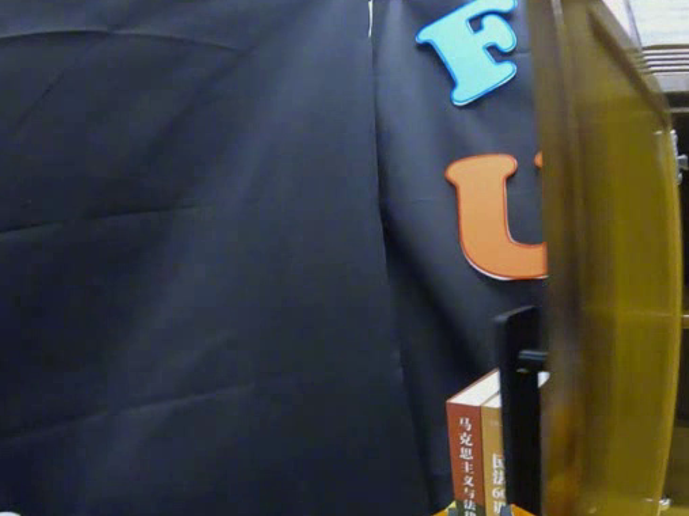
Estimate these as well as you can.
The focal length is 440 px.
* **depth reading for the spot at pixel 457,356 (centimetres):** 91.9
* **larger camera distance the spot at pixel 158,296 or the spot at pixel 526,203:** spot at pixel 526,203
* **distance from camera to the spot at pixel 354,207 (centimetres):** 86.8
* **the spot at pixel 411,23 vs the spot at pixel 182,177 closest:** spot at pixel 182,177
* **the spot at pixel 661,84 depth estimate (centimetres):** 27.0
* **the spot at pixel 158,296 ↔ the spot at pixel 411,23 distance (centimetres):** 90.1
